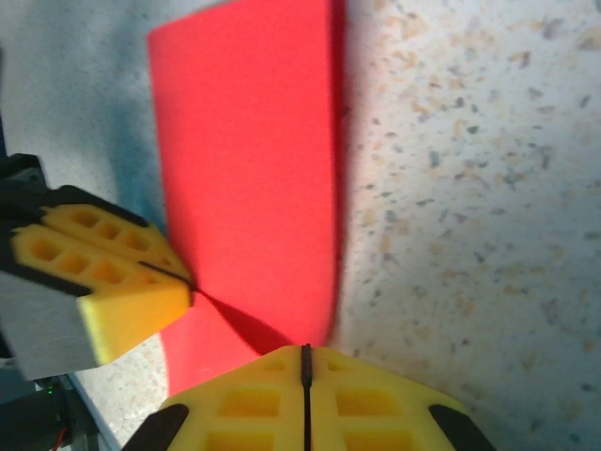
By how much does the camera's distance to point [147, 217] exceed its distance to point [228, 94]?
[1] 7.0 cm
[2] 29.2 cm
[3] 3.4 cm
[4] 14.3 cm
1
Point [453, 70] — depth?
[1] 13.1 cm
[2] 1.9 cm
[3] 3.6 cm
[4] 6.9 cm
4
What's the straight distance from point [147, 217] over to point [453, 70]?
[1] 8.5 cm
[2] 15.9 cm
2
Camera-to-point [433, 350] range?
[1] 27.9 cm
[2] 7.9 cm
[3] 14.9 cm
2
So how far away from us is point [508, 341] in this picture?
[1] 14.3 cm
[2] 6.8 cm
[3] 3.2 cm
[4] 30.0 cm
2
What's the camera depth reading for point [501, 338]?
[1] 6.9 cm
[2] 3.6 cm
1
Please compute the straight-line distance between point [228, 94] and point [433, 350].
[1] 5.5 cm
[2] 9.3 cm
2
